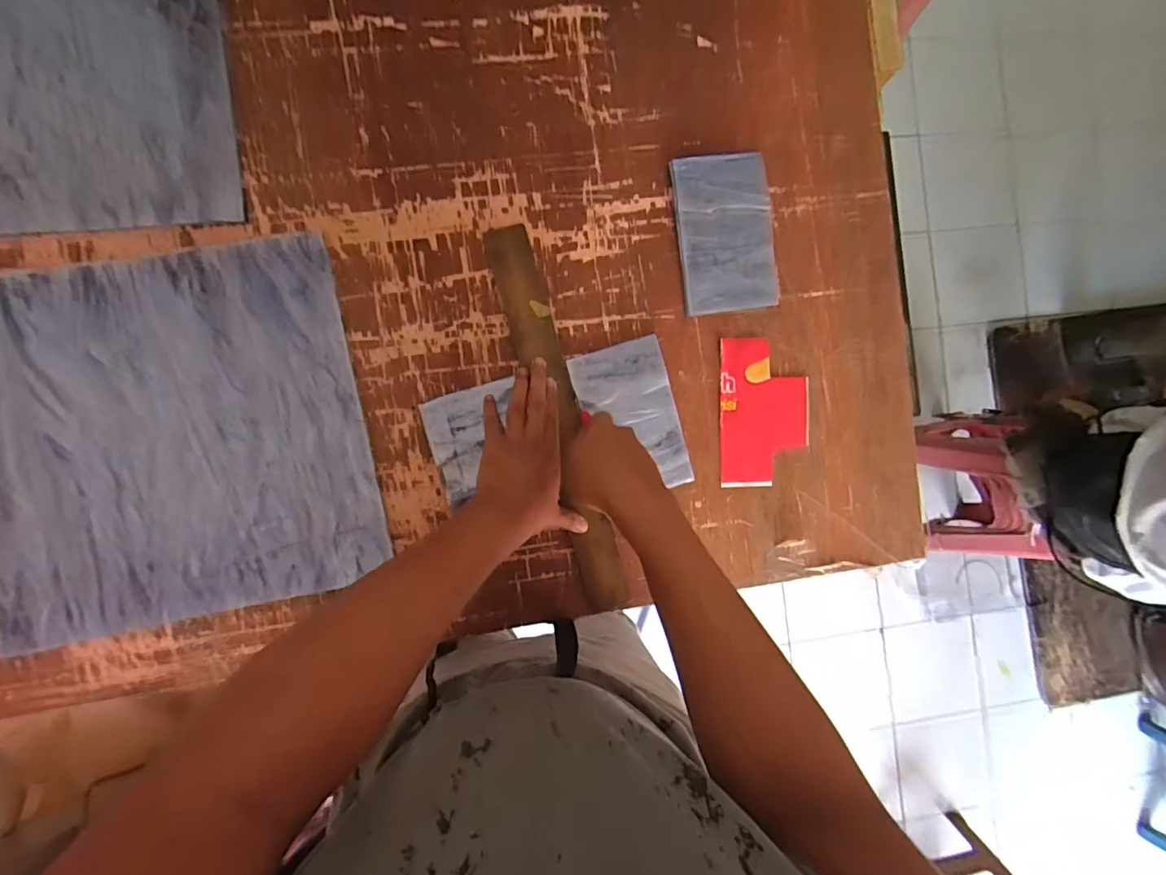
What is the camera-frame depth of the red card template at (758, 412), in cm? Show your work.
Edges: (761, 337), (761, 486)
True span parallel to the image plane ≈ 17.3 cm
Apparent span = 486 - 337 = 149 px
Focal length ≈ 500 px
Depth = focal length × true span / apparent span = 500 × 17.3 / 149 = 58.1 cm
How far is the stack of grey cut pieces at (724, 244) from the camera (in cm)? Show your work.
Edges: (716, 154), (734, 312)
True span parallel to the image plane ≈ 17.7 cm
Apparent span = √((734 - 716)² + (312 - 154)²) = 159 px
Depth = focal length × true span / apparent span = 500 × 17.7 / 159 = 55.7 cm
